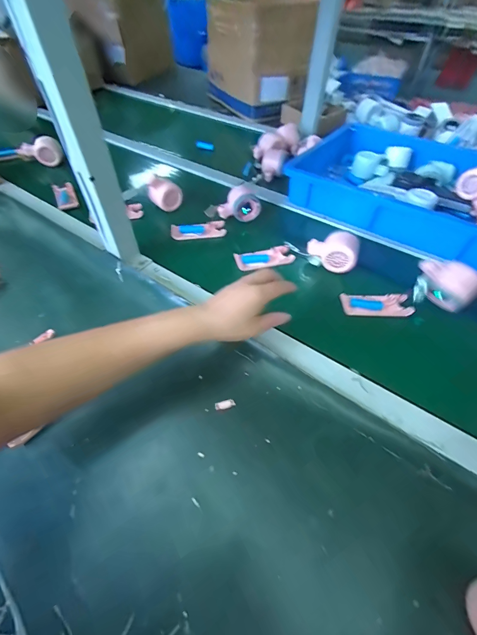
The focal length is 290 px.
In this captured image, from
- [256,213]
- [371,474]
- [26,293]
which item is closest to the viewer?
[371,474]

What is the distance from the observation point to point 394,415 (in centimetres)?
36.4

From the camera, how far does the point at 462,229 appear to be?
0.485 meters

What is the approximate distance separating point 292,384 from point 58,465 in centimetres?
28.6

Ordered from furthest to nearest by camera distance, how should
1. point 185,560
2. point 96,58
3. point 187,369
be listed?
point 96,58, point 187,369, point 185,560

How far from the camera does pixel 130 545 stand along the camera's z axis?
11.06 inches

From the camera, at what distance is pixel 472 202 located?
0.604 meters

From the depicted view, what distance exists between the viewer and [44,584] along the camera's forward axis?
0.260 metres

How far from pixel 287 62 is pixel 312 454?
45.48 inches

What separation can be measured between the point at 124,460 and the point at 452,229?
600 millimetres

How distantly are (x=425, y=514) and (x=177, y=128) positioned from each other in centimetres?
120.2

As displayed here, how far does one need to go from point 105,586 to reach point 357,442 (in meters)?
0.287

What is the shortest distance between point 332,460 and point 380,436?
67 millimetres

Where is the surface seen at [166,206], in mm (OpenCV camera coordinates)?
(-154, -237, 625)

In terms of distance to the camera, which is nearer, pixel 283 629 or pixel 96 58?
pixel 283 629

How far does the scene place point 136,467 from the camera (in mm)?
324

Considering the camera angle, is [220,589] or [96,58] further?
[96,58]

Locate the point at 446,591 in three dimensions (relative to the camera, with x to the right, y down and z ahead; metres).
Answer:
(0.183, 0.242, 0.258)

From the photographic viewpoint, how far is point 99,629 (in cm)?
24.3

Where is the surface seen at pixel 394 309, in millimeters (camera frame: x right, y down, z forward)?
(245, -12, 458)

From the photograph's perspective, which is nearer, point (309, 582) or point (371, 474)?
point (309, 582)

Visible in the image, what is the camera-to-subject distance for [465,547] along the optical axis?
27.7cm

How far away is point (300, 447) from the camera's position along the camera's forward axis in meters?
0.338
